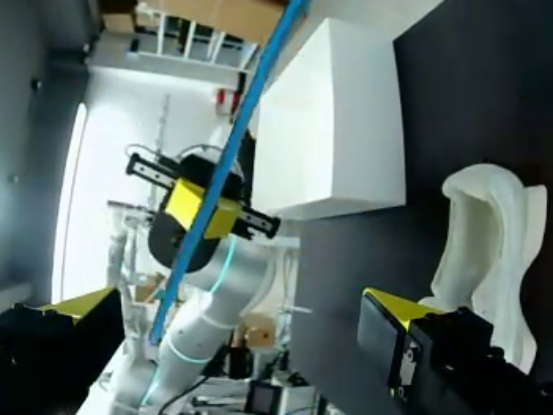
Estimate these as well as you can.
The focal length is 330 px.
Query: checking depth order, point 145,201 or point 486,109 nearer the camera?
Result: point 486,109
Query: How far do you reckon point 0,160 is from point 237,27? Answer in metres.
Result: 3.50 meters
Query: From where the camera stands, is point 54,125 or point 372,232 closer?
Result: point 372,232
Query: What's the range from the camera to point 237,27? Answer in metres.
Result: 3.31 meters
